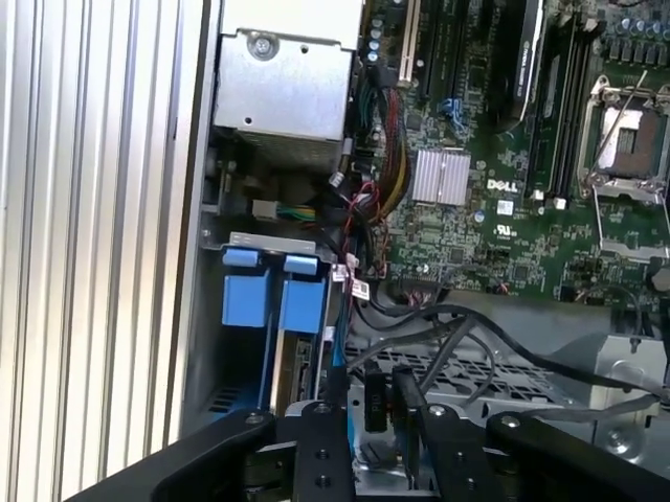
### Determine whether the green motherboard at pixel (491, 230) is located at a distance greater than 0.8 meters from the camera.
No

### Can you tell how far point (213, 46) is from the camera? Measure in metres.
About 0.191 meters

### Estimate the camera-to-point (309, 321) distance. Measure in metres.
About 0.215 meters

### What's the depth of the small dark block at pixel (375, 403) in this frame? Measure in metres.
About 0.136 meters

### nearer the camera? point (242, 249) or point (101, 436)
Point (242, 249)

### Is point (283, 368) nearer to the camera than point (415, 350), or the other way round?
Point (283, 368)

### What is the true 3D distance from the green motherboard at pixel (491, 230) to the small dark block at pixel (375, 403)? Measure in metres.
About 0.258 meters

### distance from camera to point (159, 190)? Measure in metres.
About 0.360 meters

